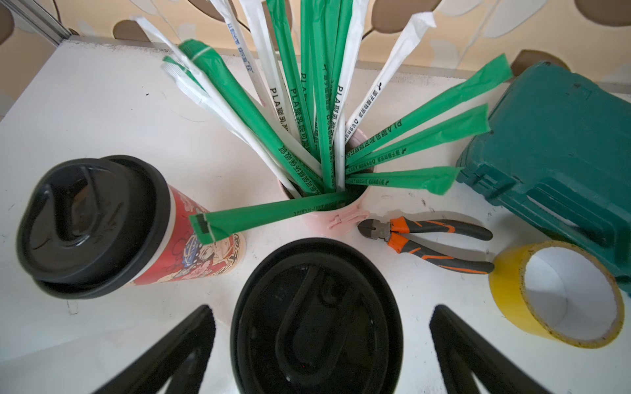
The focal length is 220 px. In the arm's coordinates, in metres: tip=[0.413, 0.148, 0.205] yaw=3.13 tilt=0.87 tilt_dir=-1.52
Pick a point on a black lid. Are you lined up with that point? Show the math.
Black lid: at (316, 335)
Spot straight below the gripper: (323, 317)
Offset right in the image ≈ -0.004 m
Offset up in the image ≈ -0.007 m
Image right, in the arm's axes = (cos(yaw), sin(yaw)) = (cos(3.13), sin(3.13)) = (-1.000, 0.012)
Image up, in the arm's axes = (-sin(yaw), cos(yaw)) = (-0.012, -1.000)
Move = offset right × image right + offset up × image up = -0.004 × (-1.000, 0.012) + (-0.007) × (-0.012, -1.000) = (0.004, 0.007) m
New position = tip + move = (0.413, 0.148) + (0.004, 0.007) = (0.417, 0.155) m
Distance to move = √(0.004² + 0.007²) = 0.008 m
Lined up (within 0.02 m)? 0.008 < 0.02, so yes
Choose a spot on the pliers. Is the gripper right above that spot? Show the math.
Pliers: at (375, 230)
Spot straight below the gripper: (323, 317)
Offset right in the image ≈ 0.055 m
Offset up in the image ≈ 0.080 m
Image right, in the arm's axes = (cos(yaw), sin(yaw)) = (cos(3.13), sin(3.13)) = (-1.000, 0.012)
Image up, in the arm's axes = (-sin(yaw), cos(yaw)) = (-0.012, -1.000)
Move = offset right × image right + offset up × image up = 0.055 × (-1.000, 0.012) + 0.080 × (-0.012, -1.000) = (-0.056, -0.079) m
New position = tip + move = (0.413, 0.148) + (-0.056, -0.079) = (0.357, 0.069) m
Distance to move = √((-0.056)² + (-0.079)²) = 0.097 m
Lined up (within 0.02 m)? 0.097 ≥ 0.02, so no
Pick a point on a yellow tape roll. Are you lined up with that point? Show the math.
Yellow tape roll: at (568, 307)
Spot straight below the gripper: (323, 317)
Offset right in the image ≈ 0.263 m
Offset up in the image ≈ -0.003 m
Image right, in the arm's axes = (cos(yaw), sin(yaw)) = (cos(3.13), sin(3.13)) = (-1.000, 0.012)
Image up, in the arm's axes = (-sin(yaw), cos(yaw)) = (-0.012, -1.000)
Move = offset right × image right + offset up × image up = 0.263 × (-1.000, 0.012) + (-0.003) × (-0.012, -1.000) = (-0.263, 0.006) m
New position = tip + move = (0.413, 0.148) + (-0.263, 0.006) = (0.150, 0.154) m
Distance to move = √((-0.263)² + 0.006²) = 0.263 m
Lined up (within 0.02 m)? 0.263 ≥ 0.02, so no
